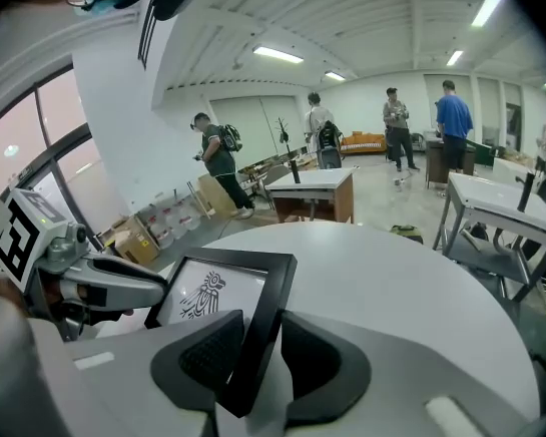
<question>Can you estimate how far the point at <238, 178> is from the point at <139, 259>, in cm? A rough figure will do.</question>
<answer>254</answer>
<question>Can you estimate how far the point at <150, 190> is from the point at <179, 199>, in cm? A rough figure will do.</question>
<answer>62</answer>
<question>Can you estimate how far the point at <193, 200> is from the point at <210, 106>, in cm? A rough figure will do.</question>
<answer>220</answer>
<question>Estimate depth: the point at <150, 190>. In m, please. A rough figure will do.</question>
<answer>2.29</answer>
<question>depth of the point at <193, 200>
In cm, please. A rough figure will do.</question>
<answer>264</answer>
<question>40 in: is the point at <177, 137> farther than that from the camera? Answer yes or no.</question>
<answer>Yes</answer>
